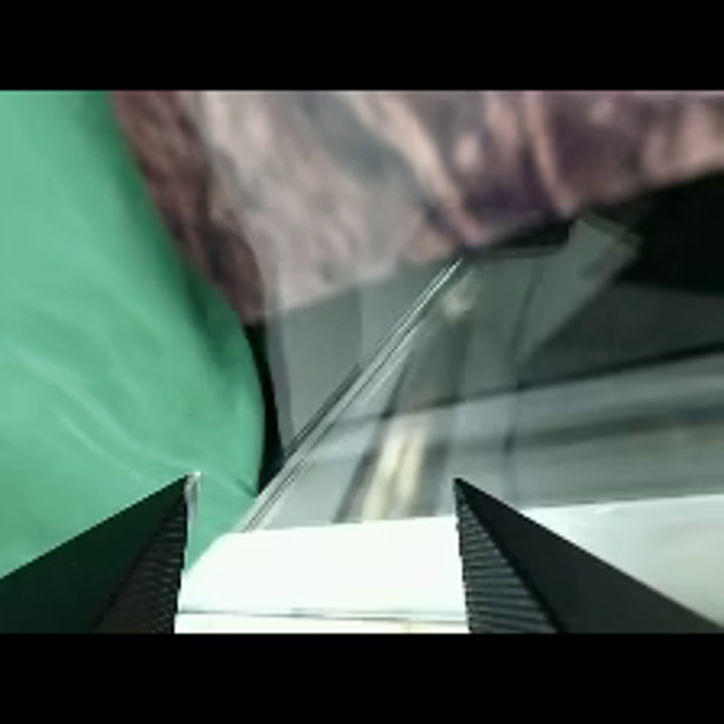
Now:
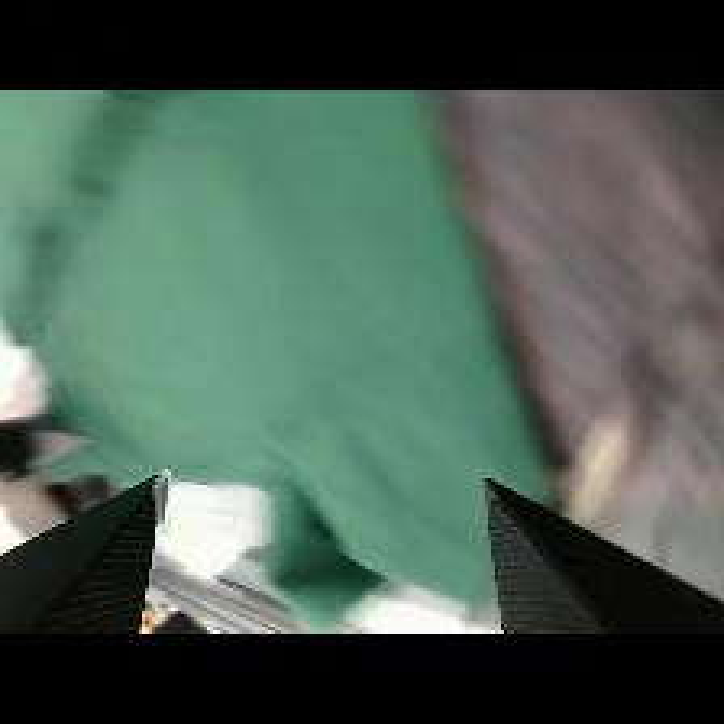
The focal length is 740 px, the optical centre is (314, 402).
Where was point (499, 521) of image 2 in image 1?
on the gripper
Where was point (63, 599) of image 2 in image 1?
on the gripper
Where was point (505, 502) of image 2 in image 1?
on the gripper
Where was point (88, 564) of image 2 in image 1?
on the gripper
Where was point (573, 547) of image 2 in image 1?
on the gripper
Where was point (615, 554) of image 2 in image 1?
on the gripper
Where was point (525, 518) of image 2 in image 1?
on the gripper
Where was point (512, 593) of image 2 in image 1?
on the gripper
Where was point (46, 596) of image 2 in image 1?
on the gripper
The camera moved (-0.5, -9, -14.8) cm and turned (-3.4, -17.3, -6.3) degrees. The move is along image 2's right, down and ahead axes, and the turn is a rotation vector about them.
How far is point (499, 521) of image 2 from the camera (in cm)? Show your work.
In image 1: it moves with the camera, so can't triangulate
Depth: about 15.4 cm
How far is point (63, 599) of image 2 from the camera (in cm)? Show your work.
In image 1: it moves with the camera, so can't triangulate
Depth: about 11.6 cm
